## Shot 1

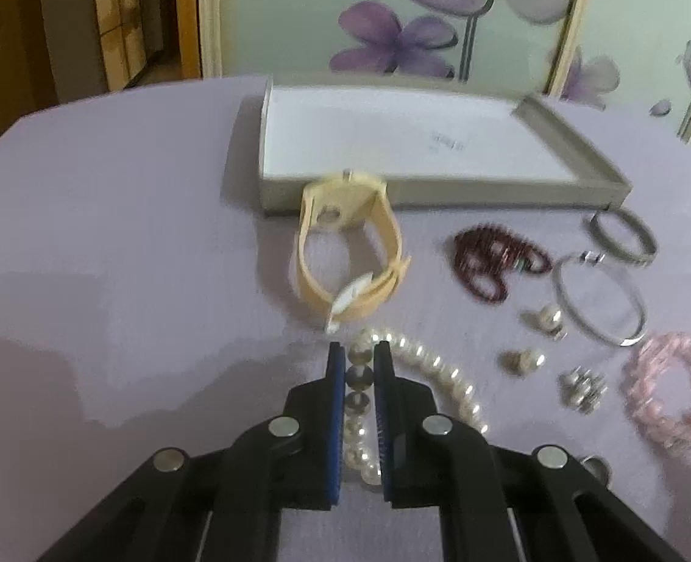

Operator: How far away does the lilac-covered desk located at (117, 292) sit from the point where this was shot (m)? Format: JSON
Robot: {"answer_m": 0.178}
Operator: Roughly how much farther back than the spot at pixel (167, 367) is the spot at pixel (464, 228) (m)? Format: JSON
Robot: {"answer_m": 0.076}
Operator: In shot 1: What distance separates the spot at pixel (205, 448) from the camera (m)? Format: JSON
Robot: {"answer_m": 0.133}
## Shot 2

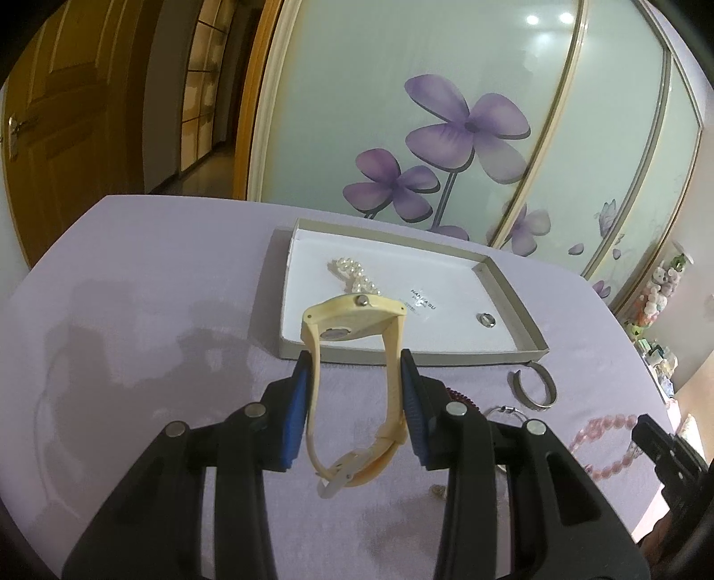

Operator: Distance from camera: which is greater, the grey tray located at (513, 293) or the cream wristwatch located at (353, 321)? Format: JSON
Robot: {"answer": "grey tray"}
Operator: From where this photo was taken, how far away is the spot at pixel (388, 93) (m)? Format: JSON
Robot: {"answer_m": 0.549}
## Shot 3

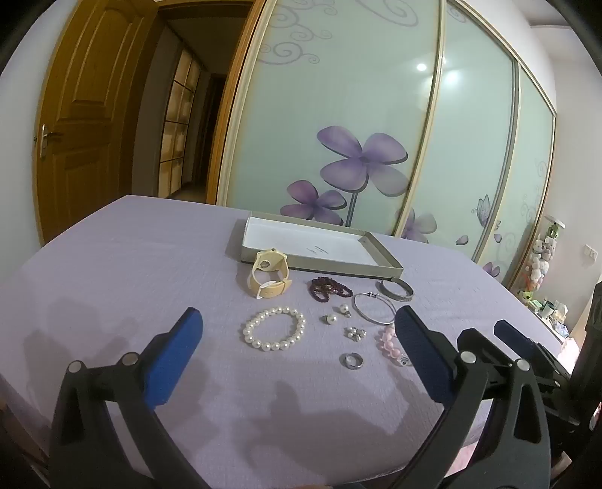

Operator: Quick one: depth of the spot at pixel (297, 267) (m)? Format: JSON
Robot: {"answer_m": 0.368}
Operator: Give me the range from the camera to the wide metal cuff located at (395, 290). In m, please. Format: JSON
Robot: {"answer_m": 0.377}
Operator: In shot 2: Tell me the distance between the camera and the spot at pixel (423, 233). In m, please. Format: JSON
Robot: {"answer_m": 0.454}
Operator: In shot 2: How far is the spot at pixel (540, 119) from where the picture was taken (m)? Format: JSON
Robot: {"answer_m": 0.578}
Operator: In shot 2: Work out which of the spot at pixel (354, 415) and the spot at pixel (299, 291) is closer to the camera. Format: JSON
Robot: {"answer": "spot at pixel (354, 415)"}
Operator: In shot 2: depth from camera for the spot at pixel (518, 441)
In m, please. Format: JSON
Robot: {"answer_m": 0.061}
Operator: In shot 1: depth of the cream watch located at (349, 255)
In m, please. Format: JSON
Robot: {"answer_m": 0.207}
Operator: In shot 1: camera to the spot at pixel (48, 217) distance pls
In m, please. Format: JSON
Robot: {"answer_m": 0.212}
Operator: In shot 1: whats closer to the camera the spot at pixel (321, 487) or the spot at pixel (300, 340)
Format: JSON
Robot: {"answer": "spot at pixel (321, 487)"}
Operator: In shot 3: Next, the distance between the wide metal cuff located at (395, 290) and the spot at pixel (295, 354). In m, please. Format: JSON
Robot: {"answer_m": 0.239}
